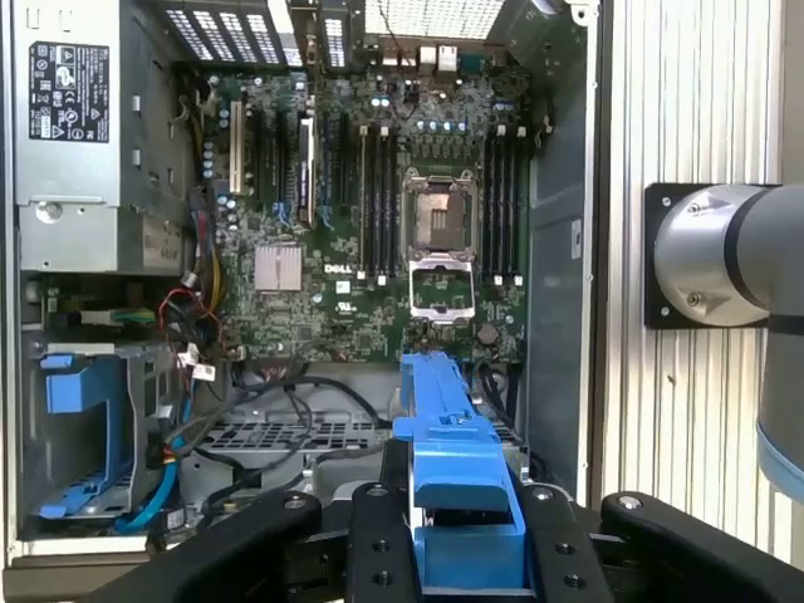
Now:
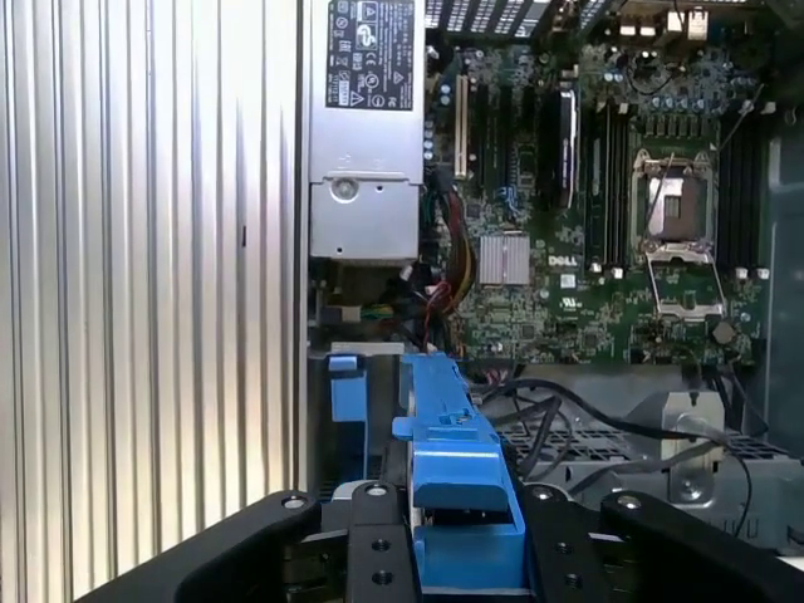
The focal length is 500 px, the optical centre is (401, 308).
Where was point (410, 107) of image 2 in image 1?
[106, 140]
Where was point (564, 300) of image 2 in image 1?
[340, 305]
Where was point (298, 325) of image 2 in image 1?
[6, 329]
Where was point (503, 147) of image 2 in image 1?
[281, 166]
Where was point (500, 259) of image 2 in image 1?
[275, 267]
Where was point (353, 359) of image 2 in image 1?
[68, 358]
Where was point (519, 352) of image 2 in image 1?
[298, 351]
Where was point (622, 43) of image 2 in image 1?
[392, 72]
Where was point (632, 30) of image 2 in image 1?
[394, 61]
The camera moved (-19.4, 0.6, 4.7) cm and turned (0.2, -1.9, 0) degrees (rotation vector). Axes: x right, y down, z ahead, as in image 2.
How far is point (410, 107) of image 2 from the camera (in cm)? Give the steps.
Same point in image 1: (106, 140)
Lens distortion: small
With the camera's turn undone = (106, 140) rotated by (-0.2, 1.9, 0) degrees = (128, 145)
Shift in x = 128 − 410 = -282 px
Pixels from centre = 128 − 401 = -273 px
Depth = (focal length × move right − pixels from centre × move ahead) ÷ shift = (500 × (-19.4) − (-273) × 4.7) ÷ (-282) = (-9700 − (-1283.1)) ÷ (-282) = -8416.9 ÷ (-282) = 29.8 cm
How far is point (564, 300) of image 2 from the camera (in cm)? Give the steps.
Same point in image 1: (340, 305)
Lens distortion: small
With the camera's turn undone = (340, 305) rotated by (-0.2, 1.9, 0) degrees = (357, 307)
Shift in x = 357 − 564 = -207 px
Pixels from centre = 357 − 401 = -44 px
Depth = (focal length × move right − pixels from centre × move ahead) ÷ shift = (500 × (-19.4) − (-44) × 4.7) ÷ (-207) = (-9700 − (-206.8)) ÷ (-207) = -9493.2 ÷ (-207) = 45.9 cm
